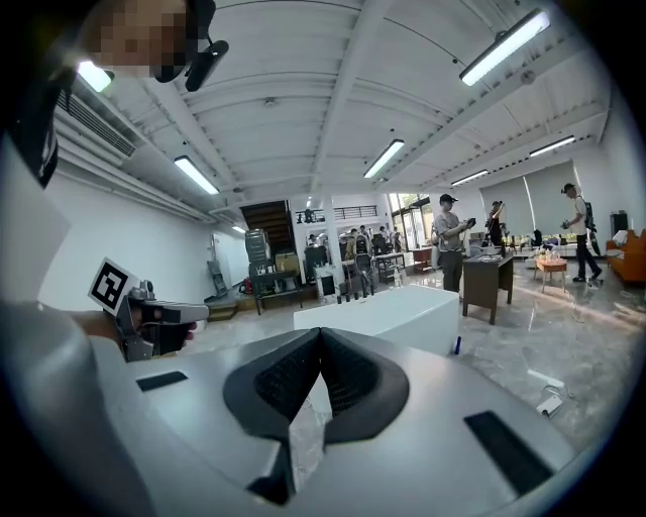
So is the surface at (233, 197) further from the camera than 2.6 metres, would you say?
yes
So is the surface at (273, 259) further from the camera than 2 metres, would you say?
yes
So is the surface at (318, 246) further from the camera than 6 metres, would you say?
no
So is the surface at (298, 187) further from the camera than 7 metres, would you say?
no
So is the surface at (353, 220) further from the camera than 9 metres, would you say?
no
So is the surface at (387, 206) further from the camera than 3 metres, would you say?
yes
